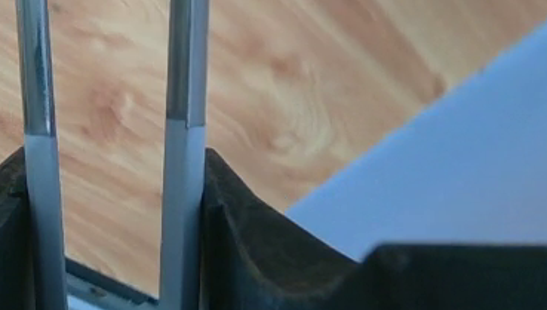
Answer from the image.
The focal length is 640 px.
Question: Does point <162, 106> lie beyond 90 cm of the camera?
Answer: no

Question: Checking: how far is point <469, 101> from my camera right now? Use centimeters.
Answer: It's about 46.4 cm away.

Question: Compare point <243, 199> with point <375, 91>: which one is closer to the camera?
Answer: Point <243, 199>, I think.

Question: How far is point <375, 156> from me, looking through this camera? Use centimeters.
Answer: About 46.5 cm from the camera.

